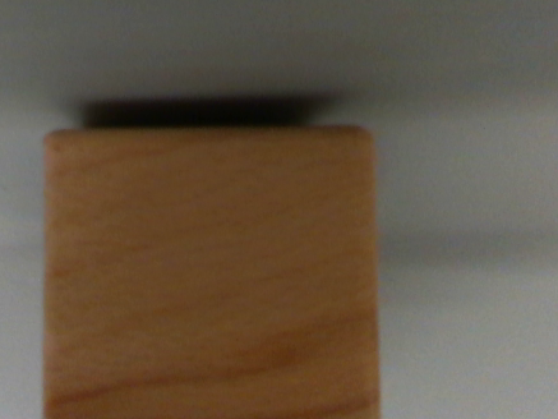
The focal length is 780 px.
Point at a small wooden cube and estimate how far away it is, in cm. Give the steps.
Pixel: (211, 281)
Edges: (46, 284), (376, 284)
Apparent size = 376 − 46 = 330 px
True size ≈ 5.0 cm
Depth = focal length × true size / apparent size = 780 × 5.0 / 330 = 11.8 cm
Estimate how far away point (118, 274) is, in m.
0.117
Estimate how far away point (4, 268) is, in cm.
15.3
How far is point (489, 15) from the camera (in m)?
0.154
